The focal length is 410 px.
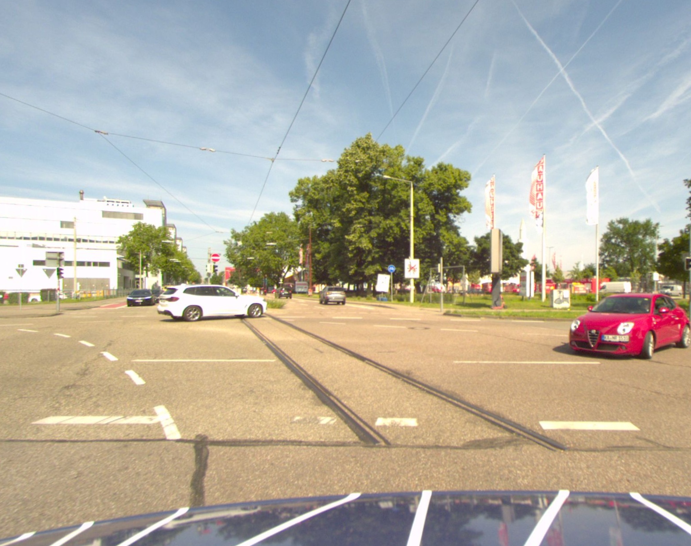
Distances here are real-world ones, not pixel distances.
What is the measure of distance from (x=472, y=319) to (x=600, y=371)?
42.1ft

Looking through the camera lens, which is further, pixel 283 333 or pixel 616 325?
pixel 283 333

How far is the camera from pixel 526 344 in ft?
35.2

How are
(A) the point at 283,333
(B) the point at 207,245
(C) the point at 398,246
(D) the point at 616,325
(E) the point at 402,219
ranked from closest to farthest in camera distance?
(D) the point at 616,325 < (A) the point at 283,333 < (B) the point at 207,245 < (E) the point at 402,219 < (C) the point at 398,246

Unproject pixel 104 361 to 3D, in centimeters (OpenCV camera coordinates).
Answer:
(-524, 202, 1043)

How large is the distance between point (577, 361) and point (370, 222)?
149 ft

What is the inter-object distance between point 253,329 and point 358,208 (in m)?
37.3

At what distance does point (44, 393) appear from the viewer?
7534 mm

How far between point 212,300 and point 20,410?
13.5 metres

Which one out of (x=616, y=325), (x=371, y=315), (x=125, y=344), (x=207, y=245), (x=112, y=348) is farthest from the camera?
(x=207, y=245)

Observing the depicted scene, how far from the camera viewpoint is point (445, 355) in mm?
9477

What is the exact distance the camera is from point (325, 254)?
7285 cm

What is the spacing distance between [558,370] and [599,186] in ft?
104

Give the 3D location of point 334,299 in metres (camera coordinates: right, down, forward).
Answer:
(-0.58, 2.30, 35.15)

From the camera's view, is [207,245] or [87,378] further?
[207,245]

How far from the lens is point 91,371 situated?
9252 millimetres

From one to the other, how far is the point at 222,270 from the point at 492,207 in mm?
23294

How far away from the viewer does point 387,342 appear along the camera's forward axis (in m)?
11.9

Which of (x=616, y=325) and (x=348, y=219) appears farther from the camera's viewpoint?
(x=348, y=219)

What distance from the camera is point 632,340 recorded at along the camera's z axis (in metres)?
7.64

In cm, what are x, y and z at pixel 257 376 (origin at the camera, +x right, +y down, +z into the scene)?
(-152, 193, 794)

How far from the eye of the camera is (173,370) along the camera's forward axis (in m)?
8.93

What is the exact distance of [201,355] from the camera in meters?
10.7
